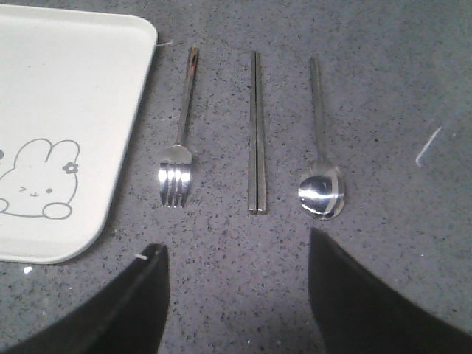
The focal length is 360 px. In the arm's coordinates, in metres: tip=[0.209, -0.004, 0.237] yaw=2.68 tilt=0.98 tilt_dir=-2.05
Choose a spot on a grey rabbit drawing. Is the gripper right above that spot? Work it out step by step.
Grey rabbit drawing: at (38, 188)
Where the gripper would land: (237, 345)
Error right in the image: about -0.150 m
Error up in the image: about 0.108 m
Image right, in the arm's axes = (cos(yaw), sin(yaw)) = (cos(2.68), sin(2.68)) = (-0.895, 0.445)
Image up, in the arm's axes = (-sin(yaw), cos(yaw)) = (-0.445, -0.895)
Move = error right * image right + error up * image up = -0.150 * (-0.895, 0.445) + 0.108 * (-0.445, -0.895) = (0.086, -0.163) m
Goal = tip + move = (0.209, -0.004) + (0.086, -0.163) = (0.295, -0.167) m
Length of the move = sqrt(0.086^2 + (-0.163)^2) = 0.184 m
Lined up (within 0.02 m)? 0.184 >= 0.02, so no
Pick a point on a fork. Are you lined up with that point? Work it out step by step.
Fork: at (174, 176)
Where the gripper would land: (237, 345)
Error right in the image: about -0.049 m
Error up in the image: about 0.121 m
Image right, in the arm's axes = (cos(yaw), sin(yaw)) = (cos(2.68), sin(2.68)) = (-0.895, 0.445)
Image up, in the arm's axes = (-sin(yaw), cos(yaw)) = (-0.445, -0.895)
Move = error right * image right + error up * image up = -0.049 * (-0.895, 0.445) + 0.121 * (-0.445, -0.895) = (-0.010, -0.130) m
Goal = tip + move = (0.209, -0.004) + (-0.010, -0.130) = (0.199, -0.134) m
Length of the move = sqrt((-0.010)^2 + (-0.130)^2) = 0.130 m
Lined up (within 0.02 m)? 0.130 >= 0.02, so no
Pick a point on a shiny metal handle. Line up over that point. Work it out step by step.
Shiny metal handle: at (317, 92)
Where the gripper would land: (237, 345)
Error right in the image: about 0.079 m
Error up in the image: about 0.220 m
Image right, in the arm's axes = (cos(yaw), sin(yaw)) = (cos(2.68), sin(2.68)) = (-0.895, 0.445)
Image up, in the arm's axes = (-sin(yaw), cos(yaw)) = (-0.445, -0.895)
Move = error right * image right + error up * image up = 0.079 * (-0.895, 0.445) + 0.220 * (-0.445, -0.895) = (-0.169, -0.162) m
Goal = tip + move = (0.209, -0.004) + (-0.169, -0.162) = (0.040, -0.166) m
Length of the move = sqrt((-0.169)^2 + (-0.162)^2) = 0.234 m
Lined up before moving (within 0.02 m)? 0.234 >= 0.02, so no
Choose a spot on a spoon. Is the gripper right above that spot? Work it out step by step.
Spoon: at (321, 188)
Where the gripper would land: (237, 345)
Error right in the image: about 0.068 m
Error up in the image: about 0.113 m
Image right, in the arm's axes = (cos(yaw), sin(yaw)) = (cos(2.68), sin(2.68)) = (-0.895, 0.445)
Image up, in the arm's axes = (-sin(yaw), cos(yaw)) = (-0.445, -0.895)
Move = error right * image right + error up * image up = 0.068 * (-0.895, 0.445) + 0.113 * (-0.445, -0.895) = (-0.111, -0.071) m
Goal = tip + move = (0.209, -0.004) + (-0.111, -0.071) = (0.098, -0.075) m
Length of the move = sqrt((-0.111)^2 + (-0.071)^2) = 0.132 m
Lined up (within 0.02 m)? 0.132 >= 0.02, so no
